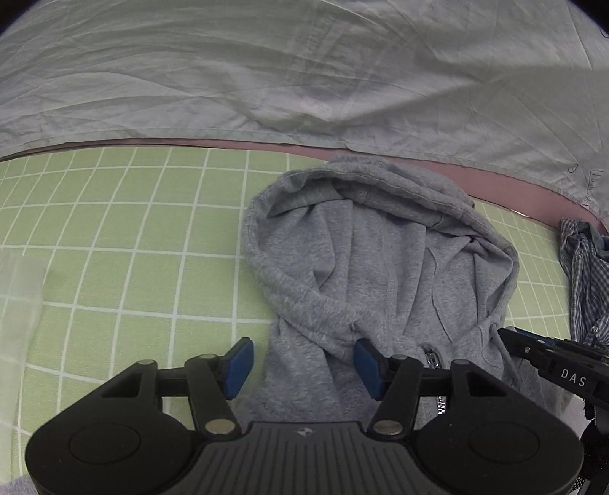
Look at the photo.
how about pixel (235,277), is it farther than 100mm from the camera yes
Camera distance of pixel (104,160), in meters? 0.211m
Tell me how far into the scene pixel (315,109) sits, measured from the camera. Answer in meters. 0.233m
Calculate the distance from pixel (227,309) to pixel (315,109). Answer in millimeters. 196mm
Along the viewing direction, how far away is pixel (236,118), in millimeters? 236mm
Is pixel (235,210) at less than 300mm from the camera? yes
